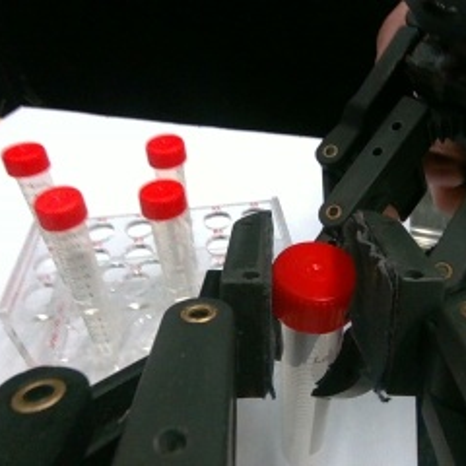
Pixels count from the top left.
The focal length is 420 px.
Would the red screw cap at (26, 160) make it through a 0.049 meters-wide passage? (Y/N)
Y.
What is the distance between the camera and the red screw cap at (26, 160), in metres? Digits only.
0.216
